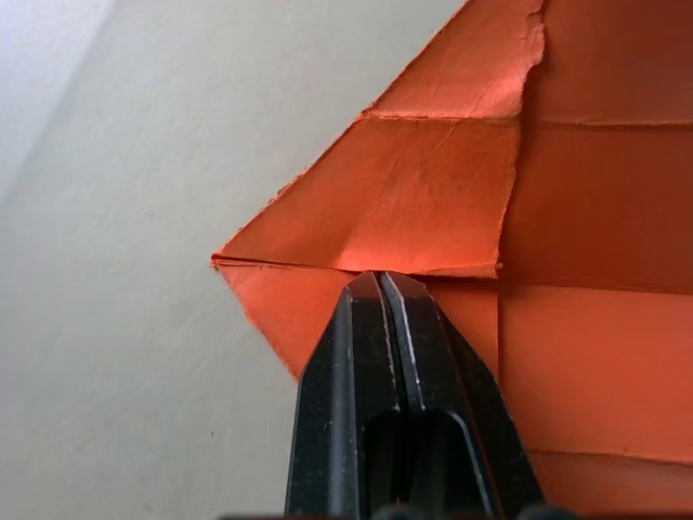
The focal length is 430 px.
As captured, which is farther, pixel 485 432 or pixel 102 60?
pixel 102 60

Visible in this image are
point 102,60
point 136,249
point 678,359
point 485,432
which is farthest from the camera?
point 102,60

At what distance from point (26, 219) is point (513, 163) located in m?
0.128

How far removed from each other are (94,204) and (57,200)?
0.036 ft

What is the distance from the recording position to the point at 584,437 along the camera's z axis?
0.084 meters

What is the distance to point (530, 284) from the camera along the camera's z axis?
0.096 m

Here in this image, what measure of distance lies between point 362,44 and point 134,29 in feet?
0.257

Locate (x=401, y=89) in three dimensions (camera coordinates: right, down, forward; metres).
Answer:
(0.014, -0.044, 0.110)

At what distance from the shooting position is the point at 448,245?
0.101 metres

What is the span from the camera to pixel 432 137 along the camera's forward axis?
0.344 ft

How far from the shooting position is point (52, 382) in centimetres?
9.8

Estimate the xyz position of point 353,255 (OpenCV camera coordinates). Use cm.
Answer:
(0.2, -0.1, 10.5)

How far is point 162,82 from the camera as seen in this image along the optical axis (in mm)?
131

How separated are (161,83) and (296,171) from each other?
0.186ft

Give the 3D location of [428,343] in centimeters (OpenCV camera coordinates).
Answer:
(1.3, 1.3, 6.6)

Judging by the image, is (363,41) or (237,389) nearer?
(237,389)

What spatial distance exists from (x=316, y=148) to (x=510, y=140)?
4.9 centimetres

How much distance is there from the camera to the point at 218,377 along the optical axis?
0.096 metres

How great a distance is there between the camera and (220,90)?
12.7 centimetres

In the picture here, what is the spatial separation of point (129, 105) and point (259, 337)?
85 mm

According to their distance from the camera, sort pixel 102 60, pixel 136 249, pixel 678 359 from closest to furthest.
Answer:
pixel 678 359 < pixel 136 249 < pixel 102 60

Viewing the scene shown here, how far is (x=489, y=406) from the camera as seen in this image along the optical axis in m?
0.061
